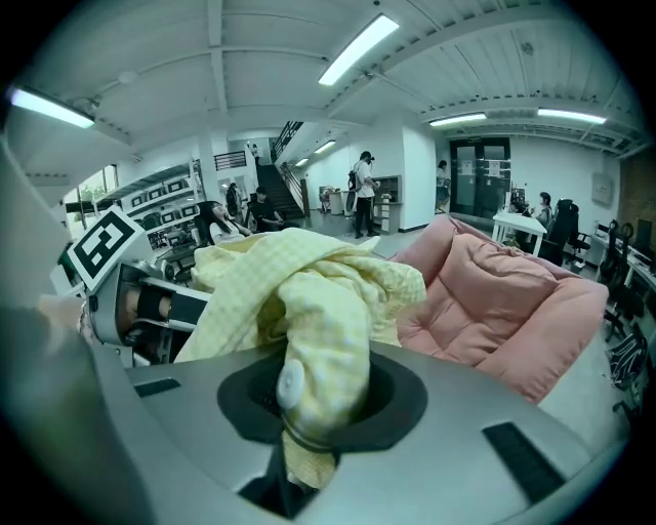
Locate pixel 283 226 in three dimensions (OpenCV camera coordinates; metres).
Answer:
(-0.779, -0.540, 2.625)

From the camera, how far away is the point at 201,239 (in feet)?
6.031

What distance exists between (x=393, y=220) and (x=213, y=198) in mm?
3634

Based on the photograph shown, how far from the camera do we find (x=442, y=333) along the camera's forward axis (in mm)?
402

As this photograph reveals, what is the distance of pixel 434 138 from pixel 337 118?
2.618 m

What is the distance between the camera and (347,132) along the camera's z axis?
3.724 meters

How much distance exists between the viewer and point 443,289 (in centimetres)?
46.9

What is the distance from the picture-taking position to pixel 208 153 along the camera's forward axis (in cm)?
206.4

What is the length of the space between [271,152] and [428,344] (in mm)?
6005

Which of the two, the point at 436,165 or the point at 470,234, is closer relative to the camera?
the point at 470,234

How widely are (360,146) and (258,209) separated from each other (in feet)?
10.263

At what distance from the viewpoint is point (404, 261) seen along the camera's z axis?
592 mm

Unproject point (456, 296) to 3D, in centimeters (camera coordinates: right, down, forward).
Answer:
(41.7, 12.9, 41.2)

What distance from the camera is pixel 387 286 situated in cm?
11.1

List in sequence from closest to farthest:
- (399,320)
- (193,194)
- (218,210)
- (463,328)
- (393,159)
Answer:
(463,328) < (399,320) < (218,210) < (193,194) < (393,159)

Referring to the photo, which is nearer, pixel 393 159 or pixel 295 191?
pixel 393 159

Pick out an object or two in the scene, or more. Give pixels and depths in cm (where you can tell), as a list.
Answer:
- cloth (314, 328): 8.0 cm
- seat (501, 298)

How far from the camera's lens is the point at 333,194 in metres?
4.737
